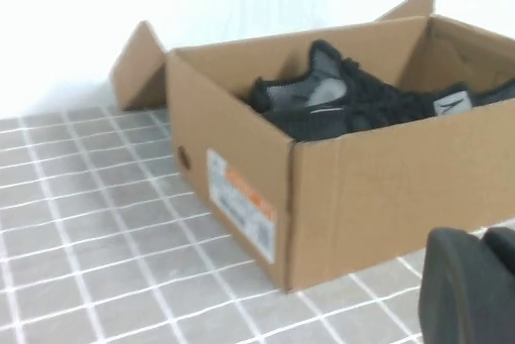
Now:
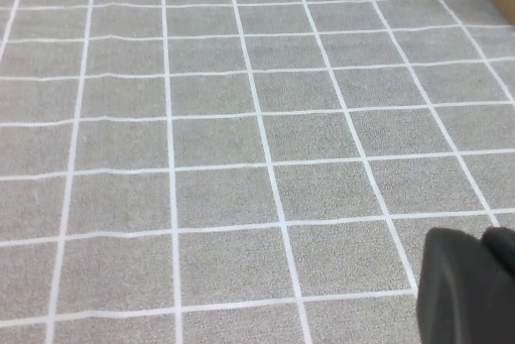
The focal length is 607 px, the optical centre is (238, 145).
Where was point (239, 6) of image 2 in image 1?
[23, 324]
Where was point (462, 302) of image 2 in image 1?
on the gripper
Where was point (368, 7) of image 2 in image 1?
[151, 296]
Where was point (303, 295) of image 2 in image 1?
out of view
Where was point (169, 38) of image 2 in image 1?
out of view
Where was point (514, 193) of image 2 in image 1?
out of view
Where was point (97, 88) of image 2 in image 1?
out of view
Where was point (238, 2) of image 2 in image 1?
[21, 319]
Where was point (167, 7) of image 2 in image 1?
out of view
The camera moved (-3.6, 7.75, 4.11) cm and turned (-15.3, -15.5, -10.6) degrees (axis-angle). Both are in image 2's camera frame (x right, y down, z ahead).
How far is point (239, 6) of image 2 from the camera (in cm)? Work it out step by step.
Match in image 1: (23, 324)
Lens distortion: small
Without the rotation = (23, 324) rotated by (15.3, 15.5, 10.6) degrees = (188, 128)
Disparity in y = 128 - 6 = 122 px
Pixels from centre = 128 - 145 = -17 px
Depth = (focal length * move down - pixels from centre * move ahead) / disparity = (607 * 7.75 - (-17) * 4.11) / 122 = (4704.25 - (-69.87)) / 122 = 4774.12 / 122 = 39.1 cm
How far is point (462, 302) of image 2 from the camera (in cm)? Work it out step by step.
Match in image 1: it moves with the camera, so can't triangulate
Depth by eye ≈ 8.3 cm
